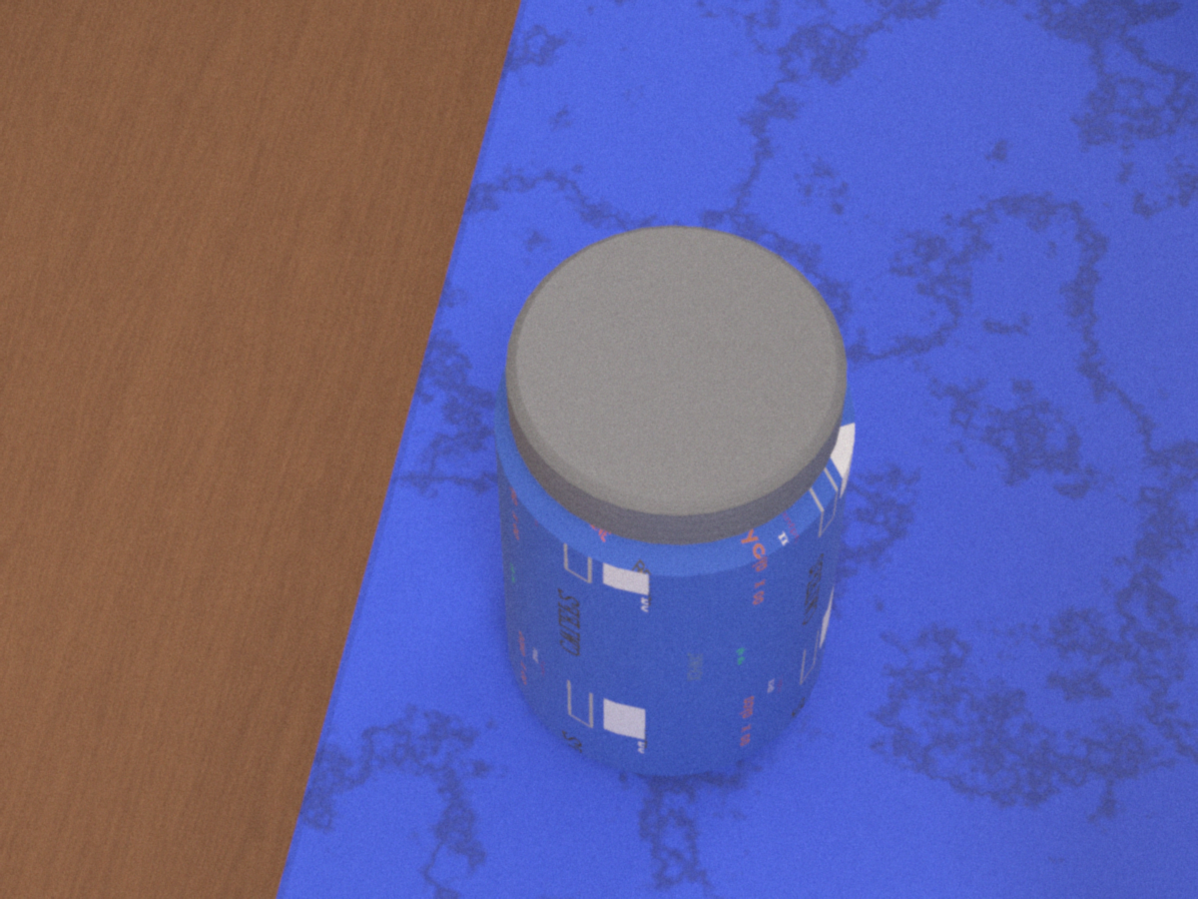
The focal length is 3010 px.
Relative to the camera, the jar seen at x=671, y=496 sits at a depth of fifty-three centimetres.
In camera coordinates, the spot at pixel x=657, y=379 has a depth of fifty-five centimetres.
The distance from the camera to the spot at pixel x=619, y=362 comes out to fifty-five centimetres.
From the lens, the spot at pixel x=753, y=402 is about fifty-four centimetres away.
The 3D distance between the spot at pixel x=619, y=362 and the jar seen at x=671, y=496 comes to three centimetres.
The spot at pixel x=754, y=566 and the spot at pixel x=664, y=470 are three centimetres apart.
